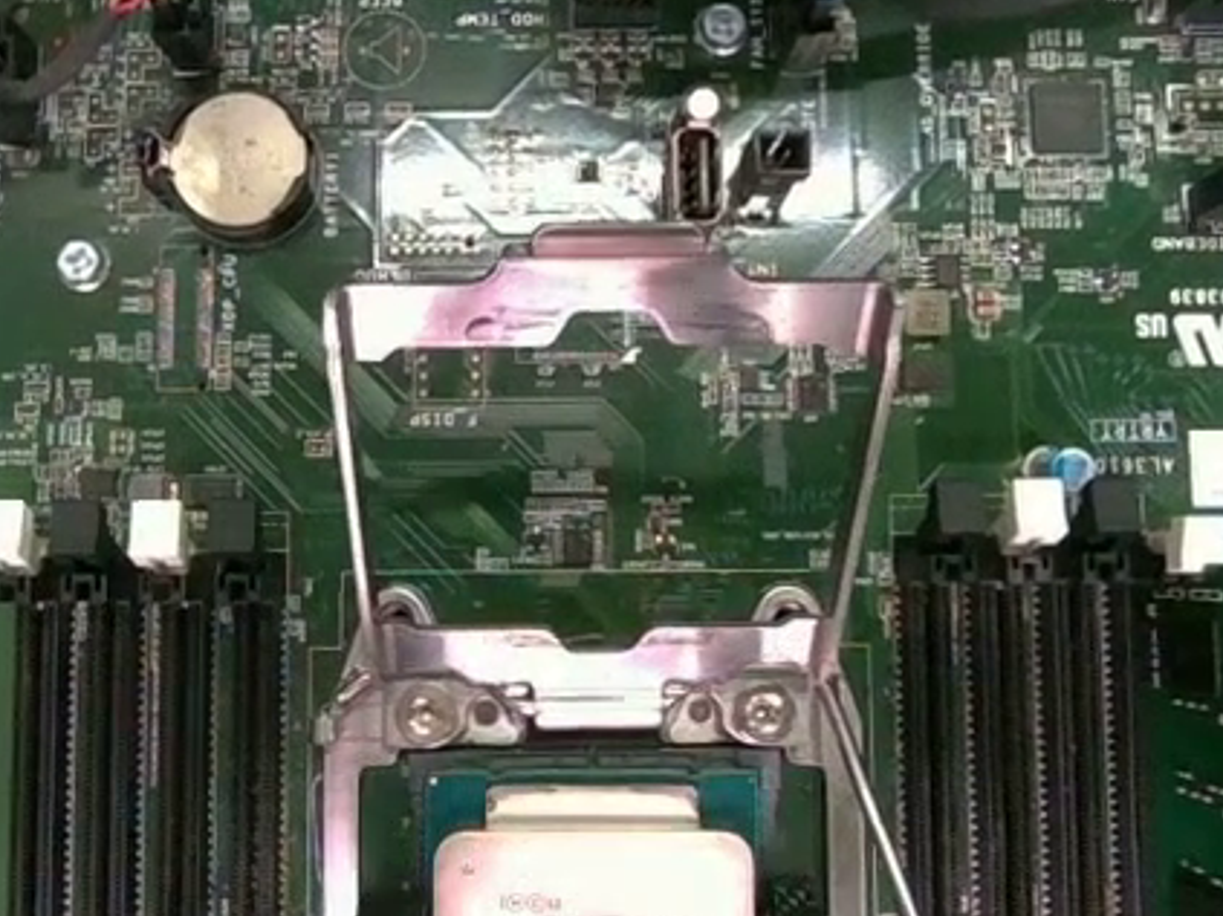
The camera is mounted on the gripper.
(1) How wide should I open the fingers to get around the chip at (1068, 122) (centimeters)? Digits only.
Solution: 1.1
